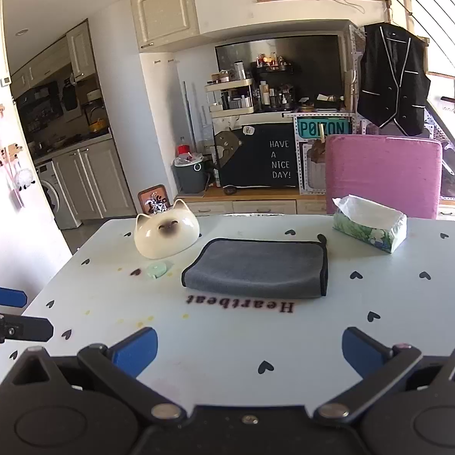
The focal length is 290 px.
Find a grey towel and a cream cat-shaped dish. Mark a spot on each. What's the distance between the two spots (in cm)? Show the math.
Grey towel: at (236, 267), depth: about 62.0 cm
Cream cat-shaped dish: at (164, 234), depth: about 67.5 cm
Difference across the image: about 19.8 cm
Depth difference = 67.5 - 62.0 = 5.5 cm
Distance = sqrt(difference across the image^2 + depth difference^2) = sqrt(19.8^2 + 5.5^2) = 20.5 cm
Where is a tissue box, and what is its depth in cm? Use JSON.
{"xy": [366, 220], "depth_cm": 60.7}
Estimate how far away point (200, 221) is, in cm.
83.4
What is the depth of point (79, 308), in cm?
58.8
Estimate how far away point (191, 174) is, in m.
2.153
